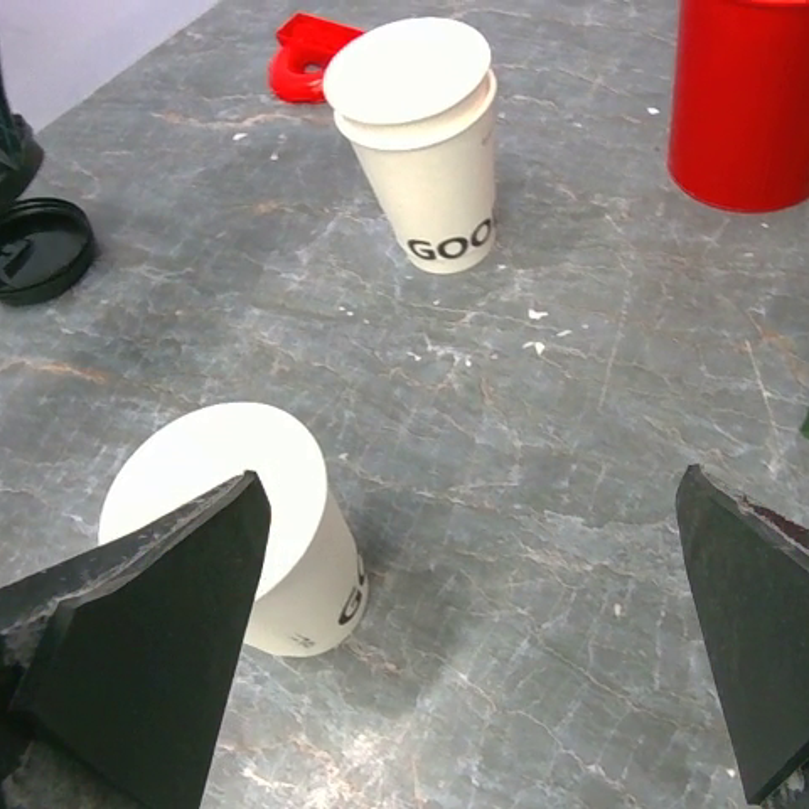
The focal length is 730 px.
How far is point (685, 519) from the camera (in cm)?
14.4
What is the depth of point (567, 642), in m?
0.335
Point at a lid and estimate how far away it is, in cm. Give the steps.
Location: (410, 68)
Endpoints: (324, 92), (489, 50)
Size in the image = √((489 - 324)² + (92 - 50)²) = 170 px
True size ≈ 8.8 cm
Distance = focal length · true size / size in the image = 730 · 8.8 / 170 = 37.8 cm
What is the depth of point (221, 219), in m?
0.533
